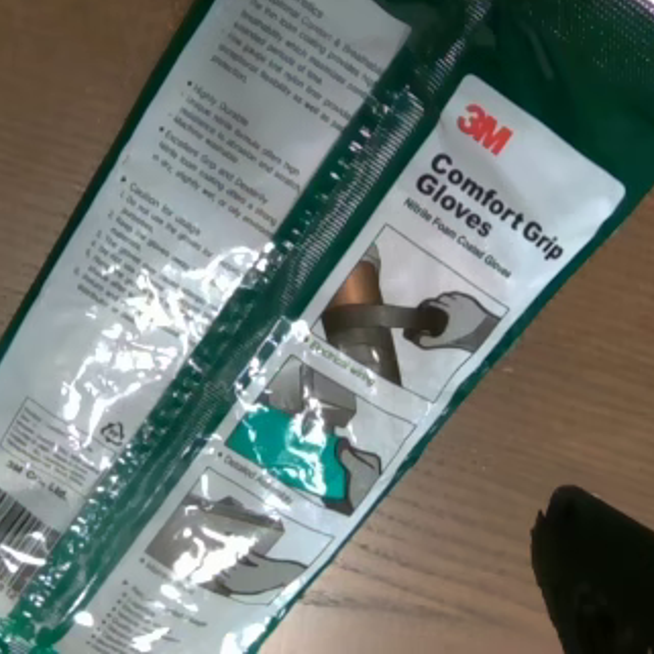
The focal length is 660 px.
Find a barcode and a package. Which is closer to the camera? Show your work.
Barcode: at (19, 538), depth ≈ 22.4 cm
Package: at (437, 86), depth ≈ 17.9 cm
Comparison: 17.9 < 22.4
Answer: package
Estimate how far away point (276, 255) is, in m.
0.191
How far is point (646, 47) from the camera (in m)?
0.179
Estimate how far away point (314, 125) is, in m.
0.182
